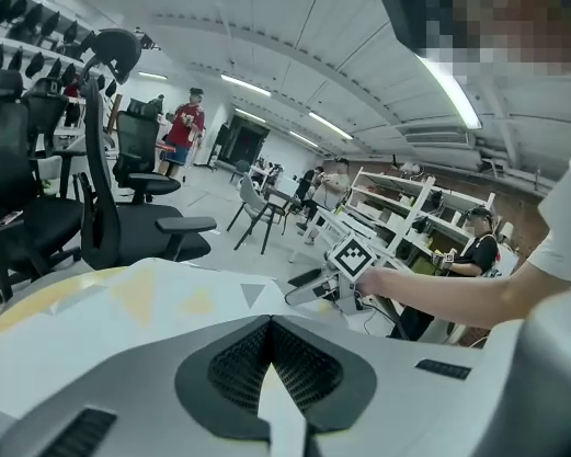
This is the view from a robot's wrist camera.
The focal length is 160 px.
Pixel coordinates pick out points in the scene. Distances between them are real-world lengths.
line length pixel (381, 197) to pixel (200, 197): 320 cm.
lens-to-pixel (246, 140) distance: 494 cm.
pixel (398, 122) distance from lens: 239 cm.
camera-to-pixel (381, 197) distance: 277 cm.
